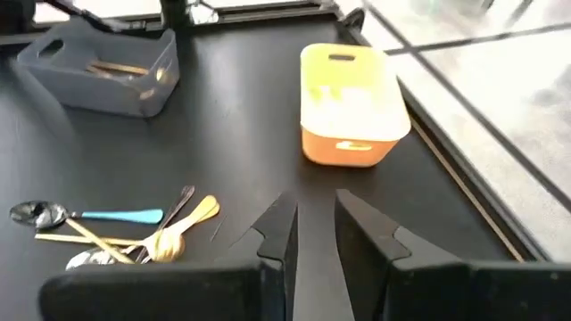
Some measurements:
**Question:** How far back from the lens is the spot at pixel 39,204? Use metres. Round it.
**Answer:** 0.38 metres.

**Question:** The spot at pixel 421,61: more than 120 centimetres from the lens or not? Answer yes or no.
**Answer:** Yes.

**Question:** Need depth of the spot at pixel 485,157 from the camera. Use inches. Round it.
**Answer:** That's 58 inches.

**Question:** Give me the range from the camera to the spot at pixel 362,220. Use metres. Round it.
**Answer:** That's 0.08 metres.

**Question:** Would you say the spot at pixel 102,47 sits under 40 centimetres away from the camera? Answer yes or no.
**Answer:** No.

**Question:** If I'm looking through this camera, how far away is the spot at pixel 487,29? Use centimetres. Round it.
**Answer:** The depth is 232 centimetres.

